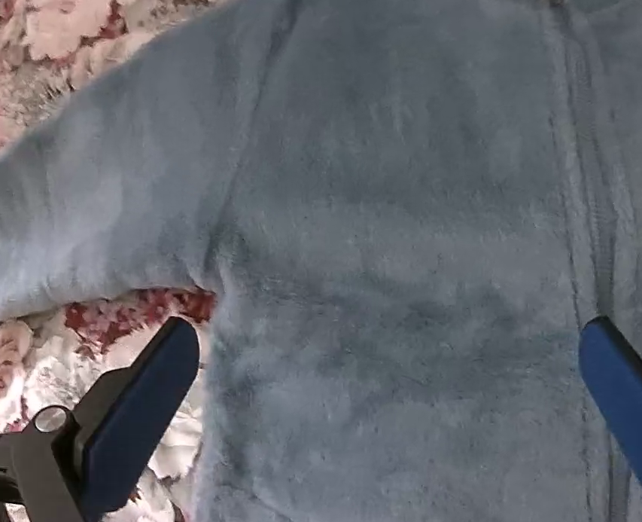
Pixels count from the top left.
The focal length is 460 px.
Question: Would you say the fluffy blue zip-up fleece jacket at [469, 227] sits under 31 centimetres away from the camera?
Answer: Yes

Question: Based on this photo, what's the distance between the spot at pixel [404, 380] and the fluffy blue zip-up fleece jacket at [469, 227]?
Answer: The distance is about 6.4 centimetres.

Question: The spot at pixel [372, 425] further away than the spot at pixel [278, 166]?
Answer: No

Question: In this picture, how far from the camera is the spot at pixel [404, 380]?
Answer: I'd estimate 17.2 centimetres.

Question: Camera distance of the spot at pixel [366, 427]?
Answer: 17.3 centimetres, roughly.

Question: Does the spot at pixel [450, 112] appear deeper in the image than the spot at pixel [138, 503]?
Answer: No

